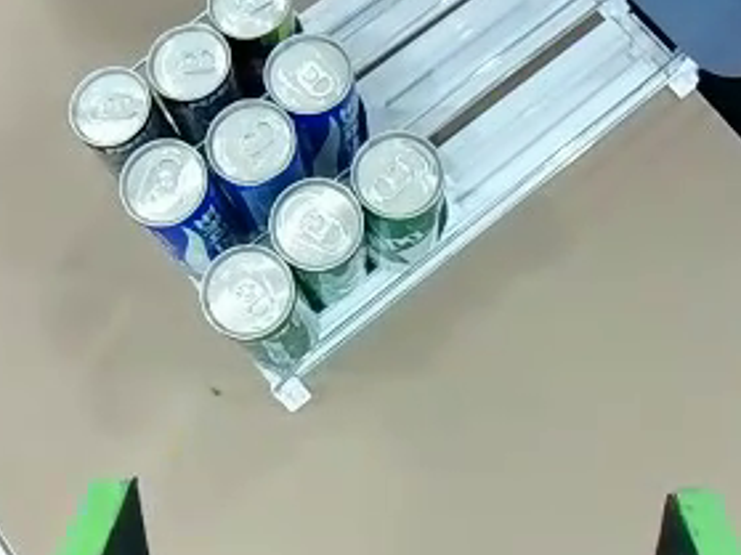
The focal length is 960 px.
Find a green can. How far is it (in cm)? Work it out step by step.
Pixel: (399, 171)
Edge pixels: (359, 197), (444, 197)
Size in pixels = 444 − 359 = 85 px
Actual size ≈ 4.7 cm
Depth = focal length × actual size ÷ size in pixels = 960 × 4.7 ÷ 85 = 53.1 cm
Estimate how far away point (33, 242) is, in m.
0.669
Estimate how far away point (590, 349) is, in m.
0.637
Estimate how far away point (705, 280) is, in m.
0.645
